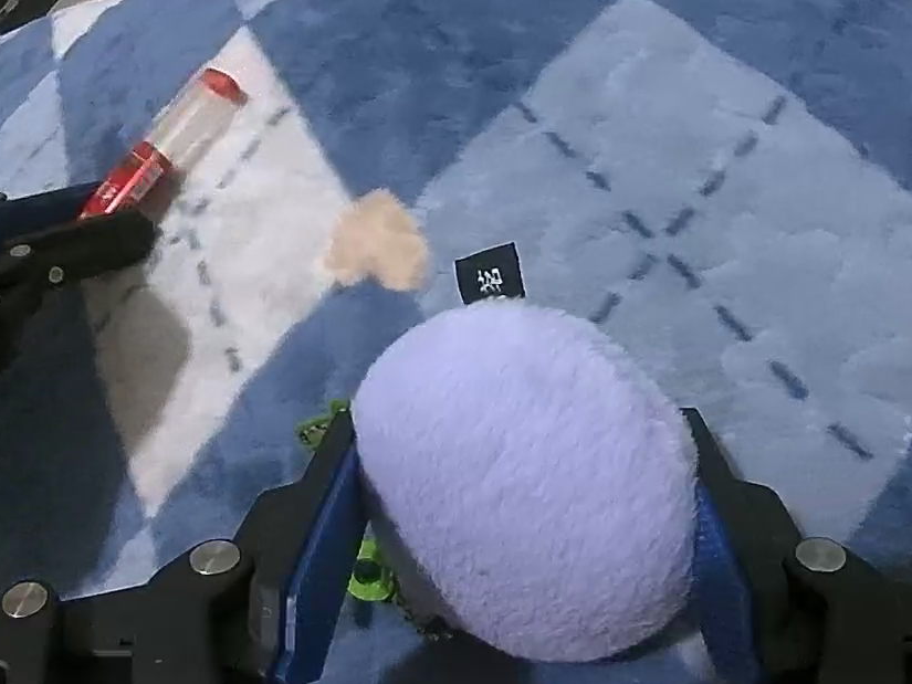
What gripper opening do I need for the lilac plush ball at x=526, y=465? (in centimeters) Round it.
5 cm

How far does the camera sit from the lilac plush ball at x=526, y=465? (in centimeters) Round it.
9 cm

